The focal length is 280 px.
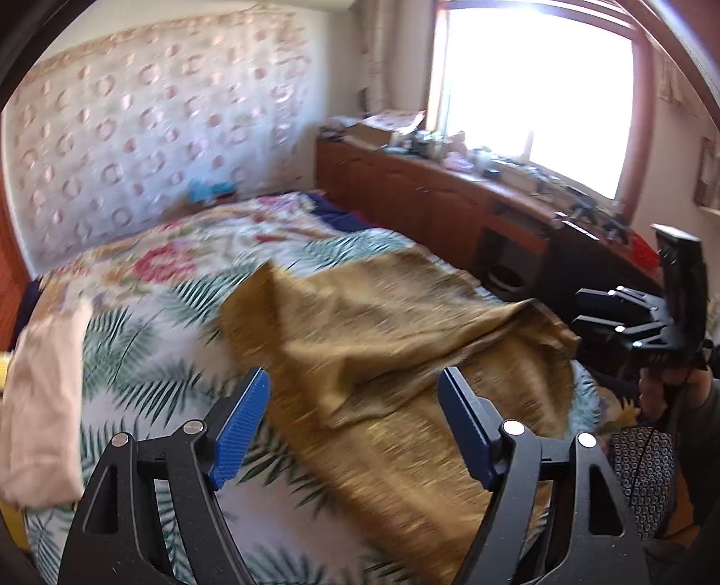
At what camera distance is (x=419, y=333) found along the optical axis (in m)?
0.268

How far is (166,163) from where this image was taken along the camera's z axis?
52.91 inches

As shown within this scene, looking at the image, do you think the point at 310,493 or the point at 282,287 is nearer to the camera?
the point at 310,493

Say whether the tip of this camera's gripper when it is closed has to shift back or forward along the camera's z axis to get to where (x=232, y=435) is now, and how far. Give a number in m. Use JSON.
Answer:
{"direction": "back", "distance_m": 0.054}

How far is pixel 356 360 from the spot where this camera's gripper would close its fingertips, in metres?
0.088

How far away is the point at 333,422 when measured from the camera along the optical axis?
194 millimetres

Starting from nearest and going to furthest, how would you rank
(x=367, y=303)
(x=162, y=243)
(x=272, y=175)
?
(x=367, y=303) < (x=162, y=243) < (x=272, y=175)

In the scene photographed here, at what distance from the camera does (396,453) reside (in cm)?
18.0

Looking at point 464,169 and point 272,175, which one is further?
point 272,175

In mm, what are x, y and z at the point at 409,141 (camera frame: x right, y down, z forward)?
(373, -1056, 1579)

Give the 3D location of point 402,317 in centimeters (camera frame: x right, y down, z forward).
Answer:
(5.4, 1.5, 29.4)

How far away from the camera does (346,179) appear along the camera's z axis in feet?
6.020

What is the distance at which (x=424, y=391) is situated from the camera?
0.745 feet

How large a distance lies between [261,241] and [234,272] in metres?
0.679

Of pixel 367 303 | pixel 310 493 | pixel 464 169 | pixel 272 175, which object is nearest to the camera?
pixel 310 493

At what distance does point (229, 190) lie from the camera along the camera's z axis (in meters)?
1.620

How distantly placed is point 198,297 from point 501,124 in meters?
1.815

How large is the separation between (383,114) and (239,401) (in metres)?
2.120

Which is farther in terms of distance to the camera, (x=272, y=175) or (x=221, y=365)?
(x=272, y=175)

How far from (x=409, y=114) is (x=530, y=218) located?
1136 millimetres

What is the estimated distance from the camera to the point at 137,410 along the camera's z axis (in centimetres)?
18.8

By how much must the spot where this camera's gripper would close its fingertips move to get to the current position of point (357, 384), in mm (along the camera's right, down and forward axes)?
(5, 32, 91)

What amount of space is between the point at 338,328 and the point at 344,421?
0.099 m

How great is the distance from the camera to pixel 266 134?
1.640 m

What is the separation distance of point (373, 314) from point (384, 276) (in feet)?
0.353

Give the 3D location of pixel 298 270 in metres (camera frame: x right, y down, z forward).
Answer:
(-0.078, -0.047, 0.394)

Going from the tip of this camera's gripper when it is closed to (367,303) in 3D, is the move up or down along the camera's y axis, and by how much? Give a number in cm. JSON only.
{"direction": "up", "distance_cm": 3.4}
